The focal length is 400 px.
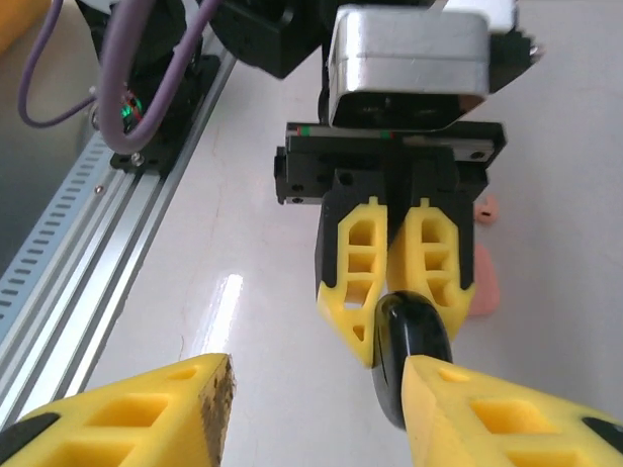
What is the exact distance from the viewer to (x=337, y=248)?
15.6 cm

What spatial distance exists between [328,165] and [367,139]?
0.020 m

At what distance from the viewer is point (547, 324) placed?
0.294 m

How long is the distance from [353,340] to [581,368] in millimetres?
219

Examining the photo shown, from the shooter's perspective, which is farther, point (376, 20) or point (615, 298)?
point (615, 298)

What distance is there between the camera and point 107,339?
1.089 ft

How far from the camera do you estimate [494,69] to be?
119 mm

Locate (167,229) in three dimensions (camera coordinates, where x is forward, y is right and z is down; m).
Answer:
(0.383, -0.140, -0.004)

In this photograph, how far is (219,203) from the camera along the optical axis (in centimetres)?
39.3

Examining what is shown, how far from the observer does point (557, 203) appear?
348 millimetres

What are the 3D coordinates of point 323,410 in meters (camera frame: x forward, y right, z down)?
(0.281, 0.008, 0.126)

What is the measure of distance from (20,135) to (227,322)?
0.390 m

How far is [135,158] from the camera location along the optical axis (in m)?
0.423

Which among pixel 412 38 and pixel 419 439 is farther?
pixel 412 38

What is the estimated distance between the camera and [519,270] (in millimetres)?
319

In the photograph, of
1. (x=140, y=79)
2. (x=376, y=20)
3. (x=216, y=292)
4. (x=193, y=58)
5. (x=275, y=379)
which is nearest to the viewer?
(x=376, y=20)

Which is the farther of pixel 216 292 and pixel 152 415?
pixel 216 292

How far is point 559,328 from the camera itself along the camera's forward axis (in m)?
0.292

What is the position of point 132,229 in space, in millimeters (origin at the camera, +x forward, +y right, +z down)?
(391, -177, -4)

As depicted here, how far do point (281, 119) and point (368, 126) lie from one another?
12.69 inches

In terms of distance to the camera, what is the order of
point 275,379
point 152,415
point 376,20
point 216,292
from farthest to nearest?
point 216,292, point 275,379, point 376,20, point 152,415

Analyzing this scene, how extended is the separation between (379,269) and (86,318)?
11.73 inches

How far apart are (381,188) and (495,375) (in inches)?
7.73
